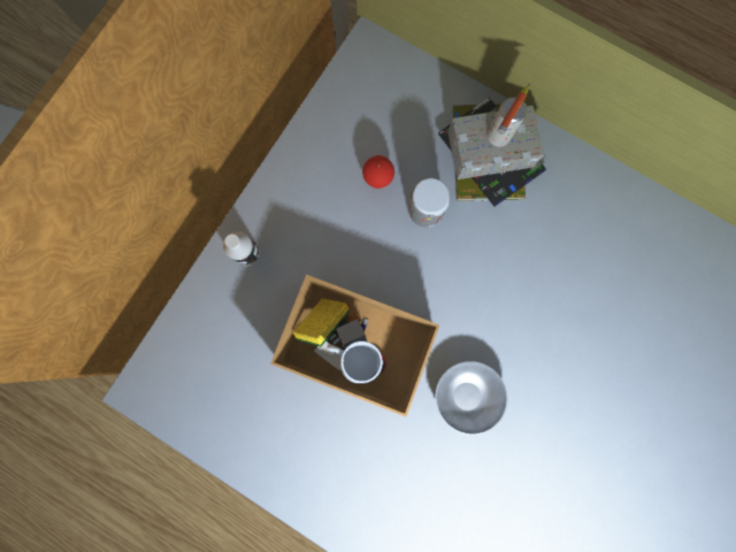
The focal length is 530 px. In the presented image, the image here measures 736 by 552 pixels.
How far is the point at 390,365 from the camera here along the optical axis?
1.208 metres

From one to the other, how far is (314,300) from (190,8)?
634 millimetres

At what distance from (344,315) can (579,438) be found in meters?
0.591

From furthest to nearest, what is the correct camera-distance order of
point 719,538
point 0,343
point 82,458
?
point 82,458
point 719,538
point 0,343

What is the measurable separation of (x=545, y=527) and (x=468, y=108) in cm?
97.3

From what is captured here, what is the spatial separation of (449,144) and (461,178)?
0.090m

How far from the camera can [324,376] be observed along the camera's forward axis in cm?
120.6

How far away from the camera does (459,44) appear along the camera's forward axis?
47.89 inches

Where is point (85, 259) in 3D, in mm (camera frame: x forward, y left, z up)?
(1045, 557, 33)

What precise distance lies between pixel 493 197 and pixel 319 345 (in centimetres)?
53.1

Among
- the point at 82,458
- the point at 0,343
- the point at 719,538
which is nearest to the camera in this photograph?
the point at 0,343

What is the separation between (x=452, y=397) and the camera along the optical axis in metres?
1.195

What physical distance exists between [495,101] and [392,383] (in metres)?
0.725

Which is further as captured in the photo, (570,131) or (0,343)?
(570,131)

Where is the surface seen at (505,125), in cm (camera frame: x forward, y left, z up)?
(102.9, -26.7, 29.1)

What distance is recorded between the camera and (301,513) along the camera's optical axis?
1.166 meters

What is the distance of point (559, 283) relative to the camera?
4.050ft

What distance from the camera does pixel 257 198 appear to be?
1.271 m

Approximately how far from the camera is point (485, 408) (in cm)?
118.6

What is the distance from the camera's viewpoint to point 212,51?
104.3 cm

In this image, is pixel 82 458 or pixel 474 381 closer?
pixel 474 381

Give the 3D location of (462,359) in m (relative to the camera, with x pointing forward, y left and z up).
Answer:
(1.211, -0.217, -0.191)

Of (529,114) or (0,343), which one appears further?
(529,114)
